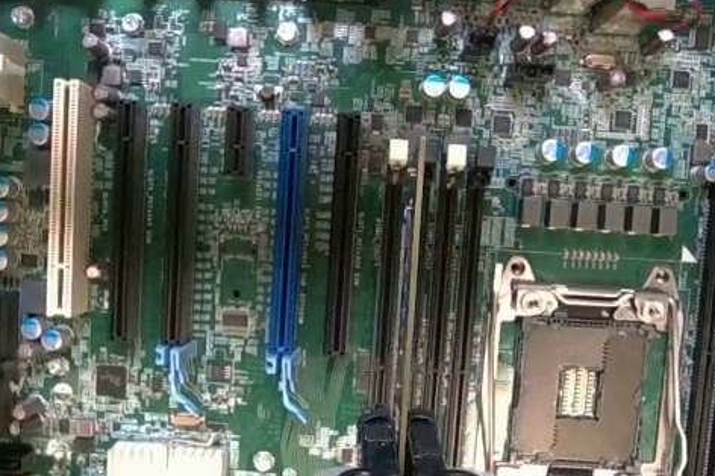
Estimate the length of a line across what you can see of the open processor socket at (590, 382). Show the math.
Actual size ≈ 7.7 cm
Edge pixels: (484, 376), (679, 388)
Size in pixels = √((679 − 484)² + (388 − 376)²) = 195 px
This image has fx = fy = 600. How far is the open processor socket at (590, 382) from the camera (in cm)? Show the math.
Distance from the camera = focal length × actual size / size in pixels = 600 × 7.7 / 195 = 23.7 cm
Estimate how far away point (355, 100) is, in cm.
22.8
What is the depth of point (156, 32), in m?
0.23
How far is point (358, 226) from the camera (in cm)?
23.1
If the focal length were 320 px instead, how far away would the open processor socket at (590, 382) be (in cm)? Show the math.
Distance from the camera = focal length × actual size / size in pixels = 320 × 7.7 / 195 = 12.6 cm
